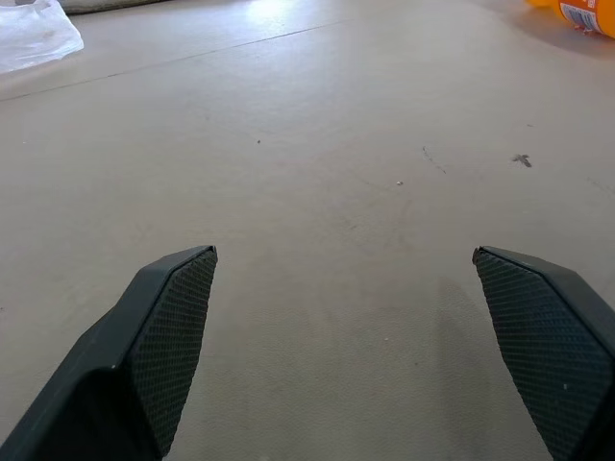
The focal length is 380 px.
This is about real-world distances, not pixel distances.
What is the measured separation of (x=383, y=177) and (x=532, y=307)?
96mm

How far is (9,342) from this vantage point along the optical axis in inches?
4.63

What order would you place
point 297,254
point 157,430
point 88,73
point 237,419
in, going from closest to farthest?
point 157,430 < point 237,419 < point 297,254 < point 88,73

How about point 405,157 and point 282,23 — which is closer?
point 405,157

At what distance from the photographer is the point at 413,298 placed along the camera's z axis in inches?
4.66

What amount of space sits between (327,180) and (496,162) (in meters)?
0.073

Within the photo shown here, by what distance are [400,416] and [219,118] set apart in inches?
6.92

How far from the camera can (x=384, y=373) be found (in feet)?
0.339

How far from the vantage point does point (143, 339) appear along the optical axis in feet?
0.201

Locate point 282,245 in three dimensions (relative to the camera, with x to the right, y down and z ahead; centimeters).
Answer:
(-1.0, 0.5, 13.9)

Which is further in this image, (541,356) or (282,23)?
(282,23)

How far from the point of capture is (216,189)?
166mm

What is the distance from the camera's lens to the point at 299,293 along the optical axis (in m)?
0.123

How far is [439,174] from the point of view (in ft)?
0.528

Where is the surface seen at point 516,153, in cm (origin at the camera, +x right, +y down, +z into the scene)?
(9.2, -3.5, 16.7)

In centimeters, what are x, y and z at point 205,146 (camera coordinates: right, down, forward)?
(-5.2, -4.3, 19.2)

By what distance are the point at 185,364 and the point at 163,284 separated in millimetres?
18

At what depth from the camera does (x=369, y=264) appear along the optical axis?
0.129 metres

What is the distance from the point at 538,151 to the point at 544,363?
0.127 m

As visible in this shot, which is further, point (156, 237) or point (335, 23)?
point (335, 23)

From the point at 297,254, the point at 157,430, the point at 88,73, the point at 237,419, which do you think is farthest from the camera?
the point at 88,73

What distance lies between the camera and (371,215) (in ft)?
0.481

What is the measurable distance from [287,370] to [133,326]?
55 millimetres
